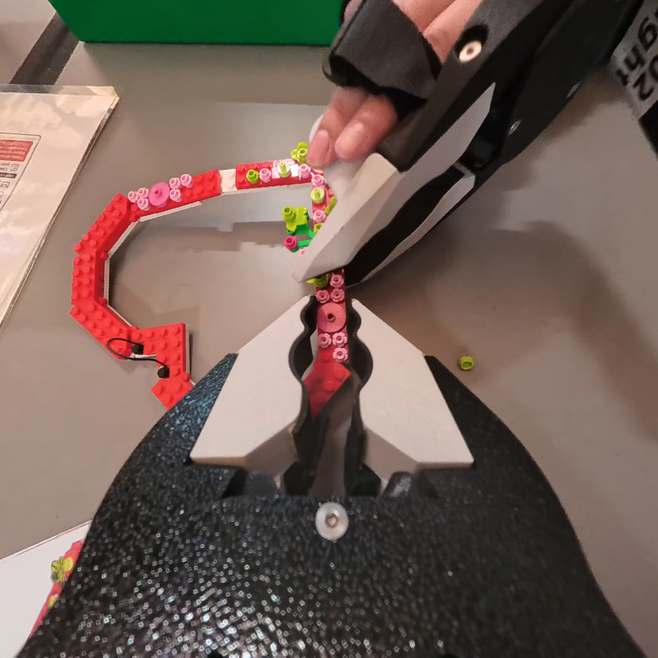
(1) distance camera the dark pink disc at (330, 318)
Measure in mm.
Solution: 145 mm
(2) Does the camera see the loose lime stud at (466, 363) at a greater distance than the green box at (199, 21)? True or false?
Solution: false
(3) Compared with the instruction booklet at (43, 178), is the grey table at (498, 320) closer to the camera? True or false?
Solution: true
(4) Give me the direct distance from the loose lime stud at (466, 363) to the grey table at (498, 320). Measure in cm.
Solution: 3.6 cm
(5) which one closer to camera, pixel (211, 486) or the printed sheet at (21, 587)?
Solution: pixel (211, 486)
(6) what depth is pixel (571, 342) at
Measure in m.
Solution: 0.160 m
